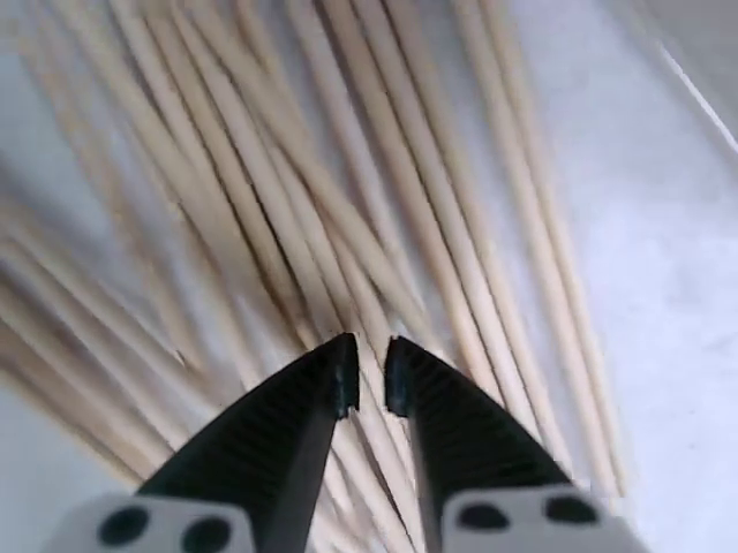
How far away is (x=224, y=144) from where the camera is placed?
0.129m

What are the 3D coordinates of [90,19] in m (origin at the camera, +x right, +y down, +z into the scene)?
(-0.066, -0.059, 0.118)

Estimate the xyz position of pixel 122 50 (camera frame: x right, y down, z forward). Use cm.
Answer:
(-6.0, -5.3, 12.1)

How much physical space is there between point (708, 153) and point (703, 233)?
0.069ft

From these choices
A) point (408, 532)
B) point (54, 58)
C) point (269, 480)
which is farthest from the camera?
point (408, 532)

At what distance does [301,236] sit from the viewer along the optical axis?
0.136 metres

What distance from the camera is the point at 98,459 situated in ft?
0.490

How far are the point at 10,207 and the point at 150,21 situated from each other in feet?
0.192

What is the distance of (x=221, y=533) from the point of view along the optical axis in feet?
0.233

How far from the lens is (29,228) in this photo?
132 millimetres

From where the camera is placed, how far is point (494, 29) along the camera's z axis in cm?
12.1

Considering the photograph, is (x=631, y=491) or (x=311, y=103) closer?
(x=311, y=103)

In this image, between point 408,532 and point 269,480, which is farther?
point 408,532

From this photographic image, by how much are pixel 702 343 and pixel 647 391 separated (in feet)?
0.067

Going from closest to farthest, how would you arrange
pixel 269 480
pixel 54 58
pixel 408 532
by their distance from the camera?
1. pixel 269 480
2. pixel 54 58
3. pixel 408 532

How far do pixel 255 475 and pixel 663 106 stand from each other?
12.5 cm

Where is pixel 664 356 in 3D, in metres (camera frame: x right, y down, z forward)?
(0.082, 0.023, 0.151)

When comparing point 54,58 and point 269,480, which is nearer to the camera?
point 269,480

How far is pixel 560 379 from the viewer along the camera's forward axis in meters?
0.152

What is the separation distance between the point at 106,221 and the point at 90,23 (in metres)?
0.046

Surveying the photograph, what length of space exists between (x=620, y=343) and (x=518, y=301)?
0.033 meters

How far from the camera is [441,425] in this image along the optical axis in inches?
3.84

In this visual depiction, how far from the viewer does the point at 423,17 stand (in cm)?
12.1
